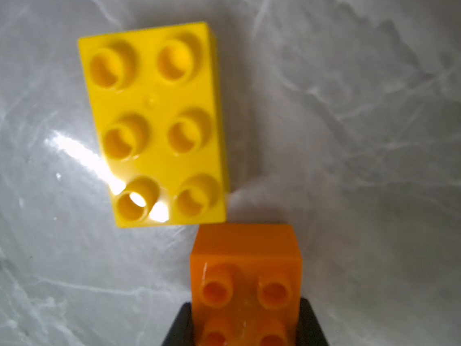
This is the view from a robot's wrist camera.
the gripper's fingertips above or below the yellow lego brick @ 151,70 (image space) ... Below
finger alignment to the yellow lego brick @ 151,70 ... Left by 1.9 cm / up by 7.7 cm
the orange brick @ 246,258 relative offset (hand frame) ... Right by 0.4 cm / up by 3.1 cm / back by 0.4 cm
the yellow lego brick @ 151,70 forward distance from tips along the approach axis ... 0.6 cm
